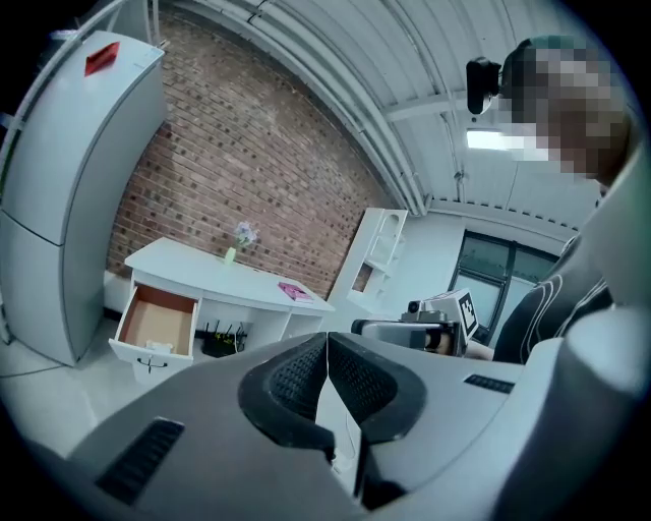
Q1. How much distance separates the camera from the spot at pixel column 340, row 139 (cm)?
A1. 152.5 centimeters

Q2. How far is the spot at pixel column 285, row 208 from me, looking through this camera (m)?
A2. 1.375 meters

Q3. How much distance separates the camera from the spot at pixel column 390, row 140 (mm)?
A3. 1448 millimeters

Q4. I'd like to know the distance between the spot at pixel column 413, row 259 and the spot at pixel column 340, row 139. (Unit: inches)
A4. 90.2 inches

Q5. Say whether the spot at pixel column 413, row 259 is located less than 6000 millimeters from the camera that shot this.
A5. Yep

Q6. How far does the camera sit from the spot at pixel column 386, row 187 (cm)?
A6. 234.7 centimeters

